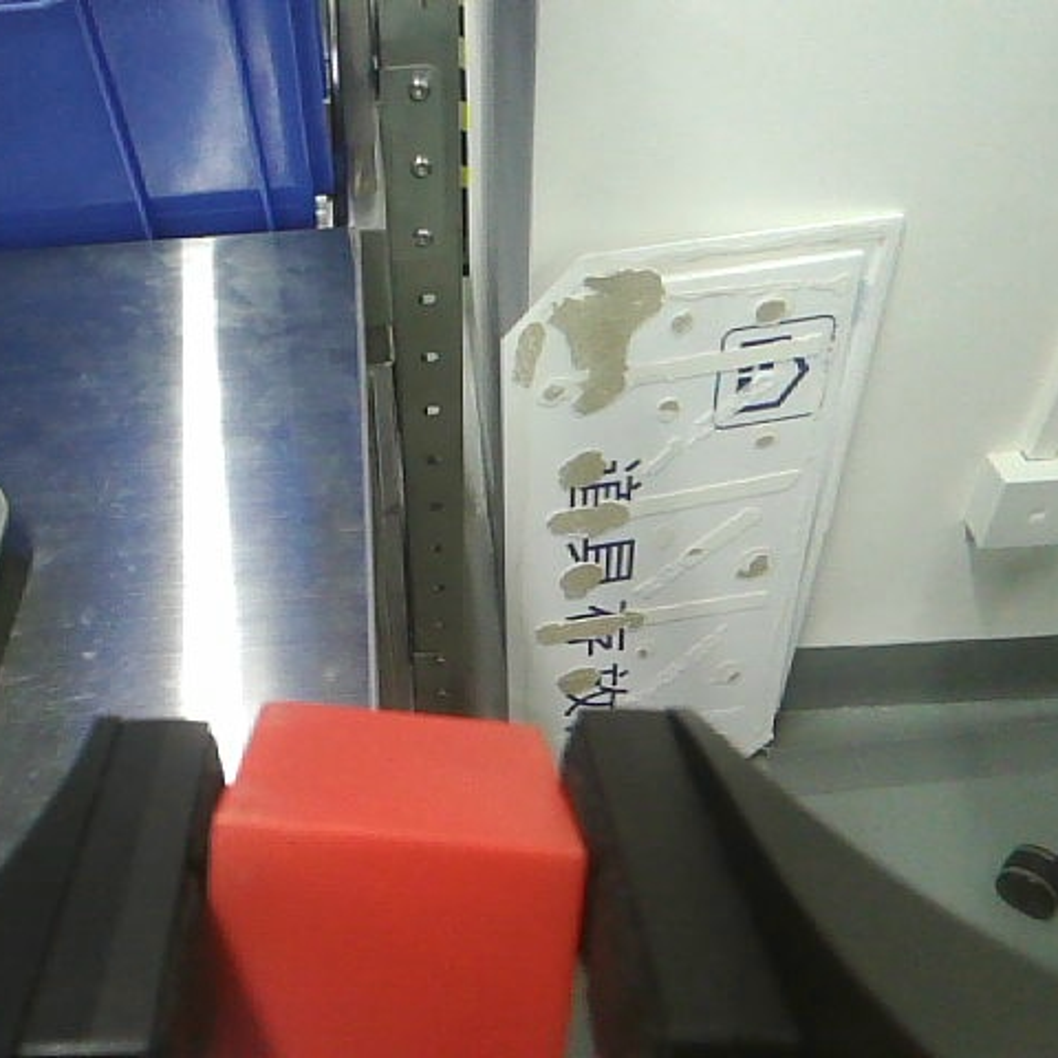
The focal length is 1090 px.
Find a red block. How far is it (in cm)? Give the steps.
Pixel: (400, 858)
Endpoints: (210, 880), (583, 880)
Size in pixels = 583 - 210 = 373 px
True size ≈ 3.2 cm
Distance = focal length · true size / size in pixels = 1090 · 3.2 / 373 = 9.4 cm
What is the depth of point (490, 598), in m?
1.11
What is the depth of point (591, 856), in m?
0.10
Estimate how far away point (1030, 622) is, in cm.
113.1
